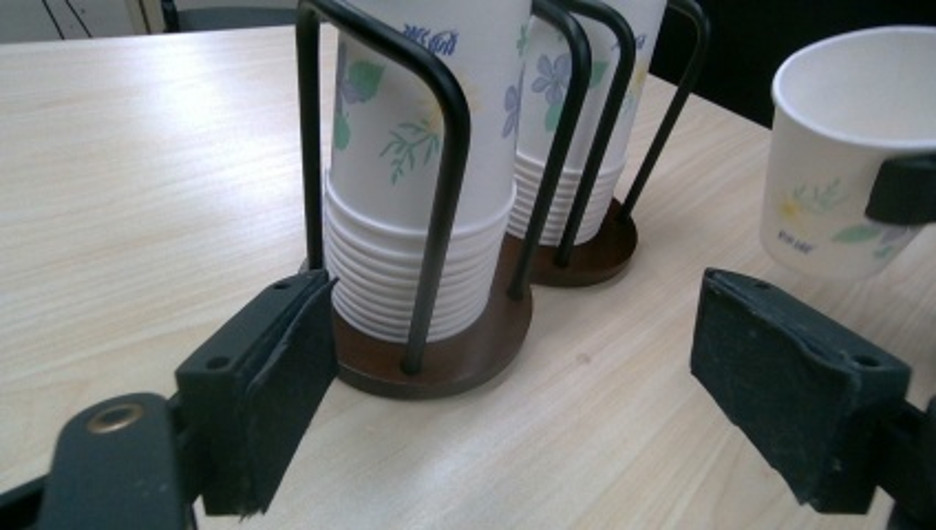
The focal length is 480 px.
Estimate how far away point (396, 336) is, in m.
0.191
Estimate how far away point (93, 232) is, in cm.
23.1
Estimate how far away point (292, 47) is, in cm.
44.0
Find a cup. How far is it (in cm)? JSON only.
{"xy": [853, 91], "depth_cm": 19.2}
